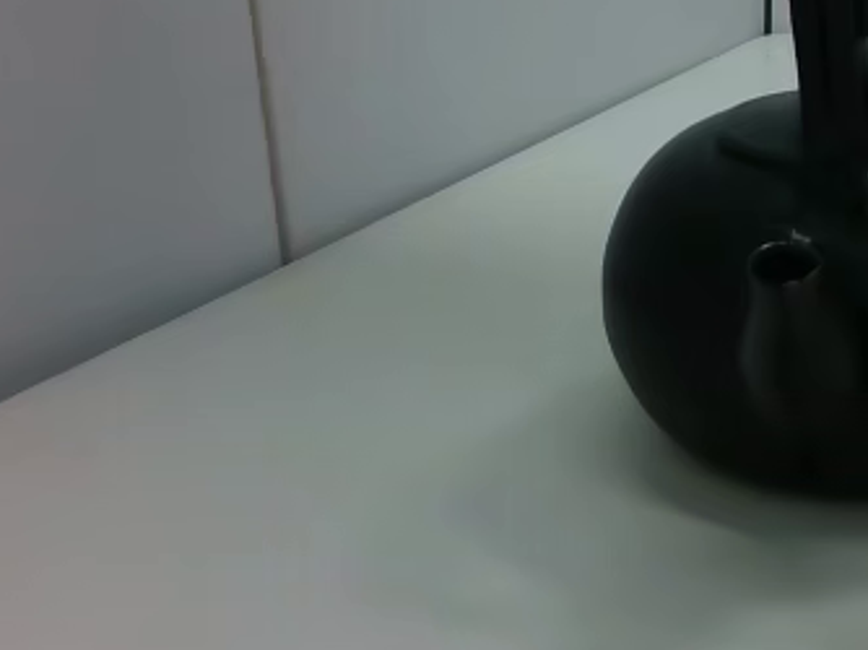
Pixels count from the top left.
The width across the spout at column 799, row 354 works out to 1.0 inches.
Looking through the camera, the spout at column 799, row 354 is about 13.9 inches away.
